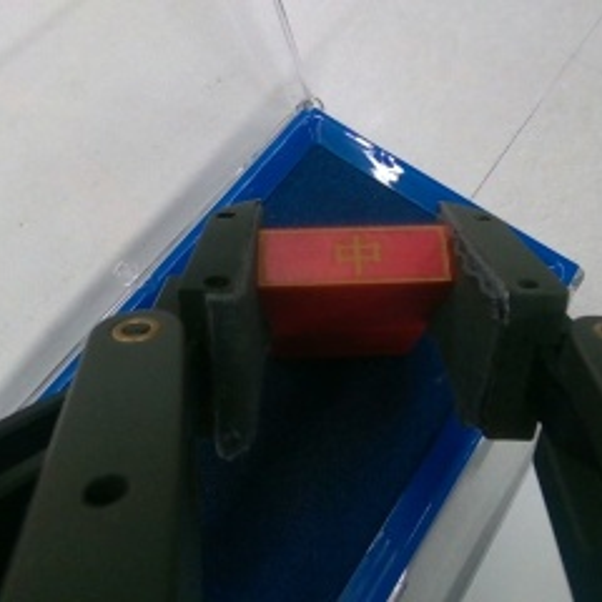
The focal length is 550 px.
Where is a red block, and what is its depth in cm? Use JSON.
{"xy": [352, 282], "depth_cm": 8.0}
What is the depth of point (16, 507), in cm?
6.3
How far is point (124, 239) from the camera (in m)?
0.149
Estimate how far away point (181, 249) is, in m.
0.127
